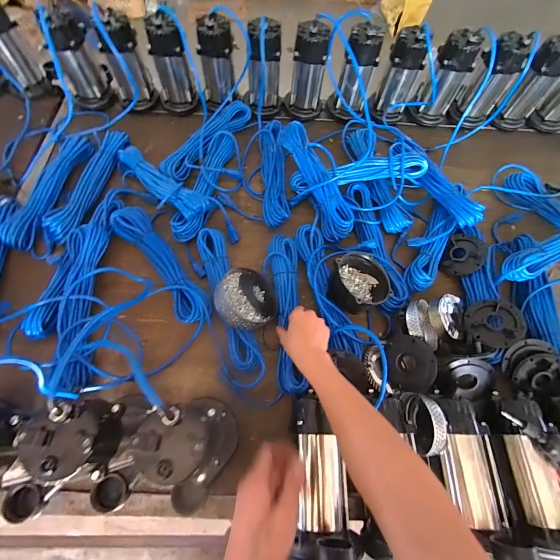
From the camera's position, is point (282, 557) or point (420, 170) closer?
point (282, 557)

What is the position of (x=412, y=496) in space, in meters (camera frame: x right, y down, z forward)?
(0.134, 0.220, 0.319)

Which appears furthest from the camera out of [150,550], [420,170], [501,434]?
[420,170]

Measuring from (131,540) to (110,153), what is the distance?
0.890 meters

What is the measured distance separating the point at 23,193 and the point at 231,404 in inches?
31.23

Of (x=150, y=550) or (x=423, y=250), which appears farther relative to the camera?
(x=423, y=250)

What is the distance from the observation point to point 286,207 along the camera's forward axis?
797 millimetres

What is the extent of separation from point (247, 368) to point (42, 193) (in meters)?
0.685

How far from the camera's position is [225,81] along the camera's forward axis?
912mm

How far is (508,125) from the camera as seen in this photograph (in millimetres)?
1019

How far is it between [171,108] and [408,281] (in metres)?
0.860

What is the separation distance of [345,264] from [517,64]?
751 mm

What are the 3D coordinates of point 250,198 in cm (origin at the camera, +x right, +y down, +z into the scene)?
(-8.2, -22.4, 84.9)

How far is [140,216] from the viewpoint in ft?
2.447

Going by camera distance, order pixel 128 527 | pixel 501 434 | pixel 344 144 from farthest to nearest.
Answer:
pixel 128 527 → pixel 344 144 → pixel 501 434

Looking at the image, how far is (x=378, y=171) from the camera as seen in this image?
0.826 meters

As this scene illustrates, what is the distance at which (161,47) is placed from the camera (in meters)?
0.801

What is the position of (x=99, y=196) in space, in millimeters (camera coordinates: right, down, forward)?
(-486, -227, 828)

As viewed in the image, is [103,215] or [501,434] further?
[103,215]

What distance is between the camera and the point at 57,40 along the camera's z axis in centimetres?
79.5

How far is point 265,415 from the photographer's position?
630 millimetres

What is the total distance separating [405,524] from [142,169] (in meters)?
0.880

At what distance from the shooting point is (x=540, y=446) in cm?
53.9
